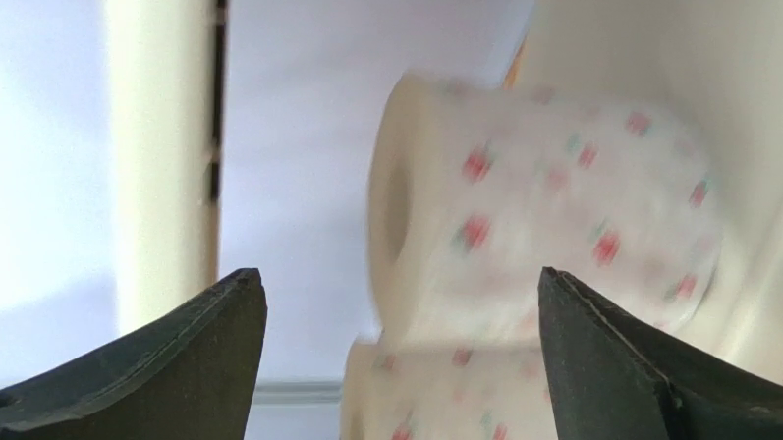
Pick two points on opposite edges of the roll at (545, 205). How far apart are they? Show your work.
Actual span ≈ 14.5 cm
Opposite edges: (367, 211), (716, 200)
Span in the image = √((716 − 367)² + (211 − 200)²) = 349 px
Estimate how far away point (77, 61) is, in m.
0.495
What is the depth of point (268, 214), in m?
0.674
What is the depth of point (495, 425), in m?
0.283
